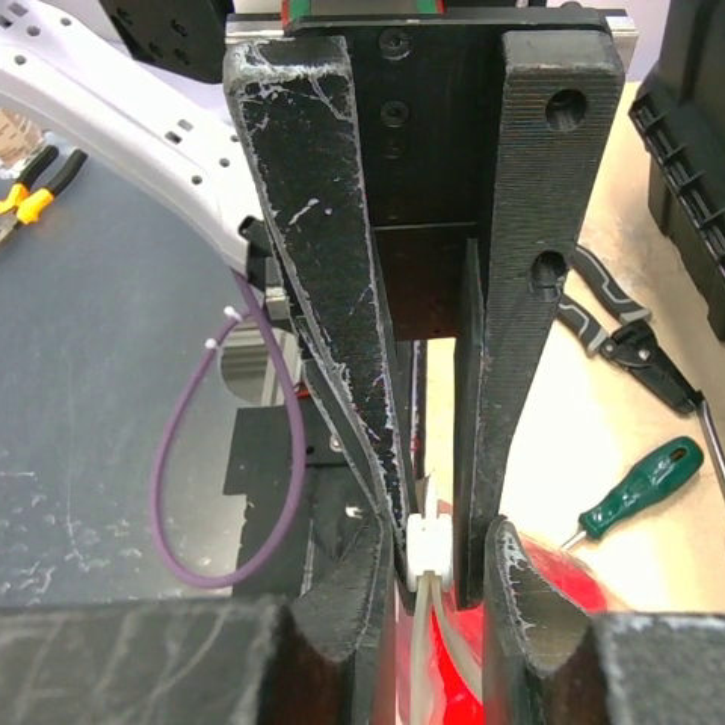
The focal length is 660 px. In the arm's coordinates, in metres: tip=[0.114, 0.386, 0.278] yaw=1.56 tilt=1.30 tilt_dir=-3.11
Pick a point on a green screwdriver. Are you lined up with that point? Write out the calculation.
Green screwdriver: pixel (669, 464)
Where the gripper would land if it went straight down: (513, 680)
Error right in the picture ≈ 0.102 m
Error up in the picture ≈ 0.112 m
Picture right, in the arm's axes = (cos(yaw), sin(yaw)) = (cos(1.56), sin(1.56)) = (0.011, 1.000)
Picture up, in the arm's axes = (-sin(yaw), cos(yaw)) = (-1.000, 0.011)
Move = error right * picture right + error up * picture up = 0.102 * (0.011, 1.000) + 0.112 * (-1.000, 0.011) = (-0.111, 0.103) m
Target = tip + move = (0.114, 0.386) + (-0.111, 0.103) = (0.003, 0.489) m
Length of the move = sqrt((-0.111)^2 + 0.103^2) = 0.151 m
Lined up (within 0.02 m)? 0.151 >= 0.02, so no
